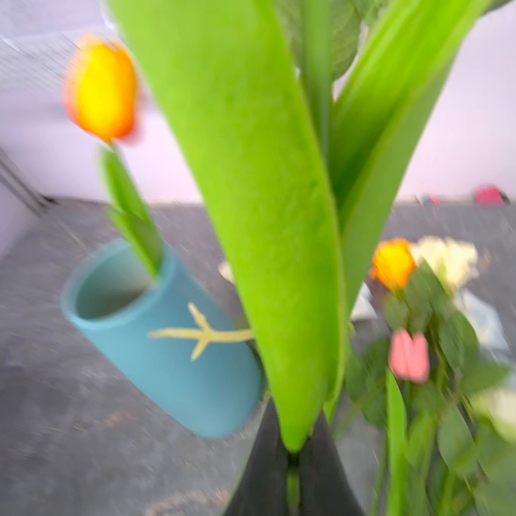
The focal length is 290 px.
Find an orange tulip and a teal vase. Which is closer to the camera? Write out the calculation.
Orange tulip: pixel (102, 84), depth ≈ 14.7 cm
Teal vase: pixel (182, 388), depth ≈ 22.2 cm
Comparison: 14.7 < 22.2
Answer: orange tulip
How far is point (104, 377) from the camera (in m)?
0.38
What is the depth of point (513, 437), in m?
0.25
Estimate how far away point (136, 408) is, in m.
0.35
